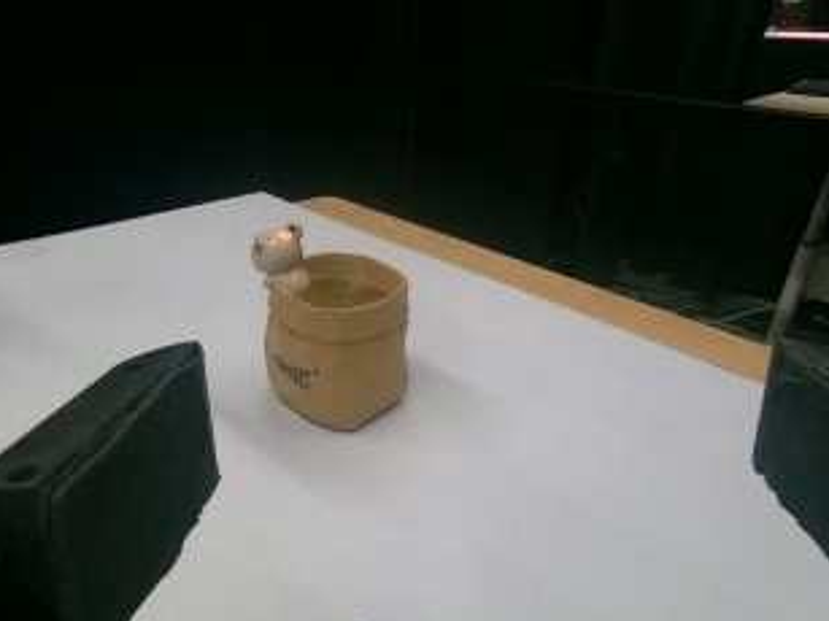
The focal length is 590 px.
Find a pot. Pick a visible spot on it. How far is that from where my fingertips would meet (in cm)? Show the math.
Where the fingertips would meet: pixel (474, 358), depth ~ 11.2 cm
Pot: pixel (336, 336), depth ~ 29.5 cm
Forward = object depth - fingertip depth = 29.5 - 11.2 = 18.3 cm
Right of the fingertips ~ -5.5 cm
Down from the fingertips ~ 0.0 cm
Total distance = sqrt(forward**2 + right**2 + down**2) = sqrt(18.3**2 + (-5.5)**2 + 0.0**2) = 19.1 cm
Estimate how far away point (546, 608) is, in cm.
23.4
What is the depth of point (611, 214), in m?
1.74
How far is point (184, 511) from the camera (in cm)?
8.1
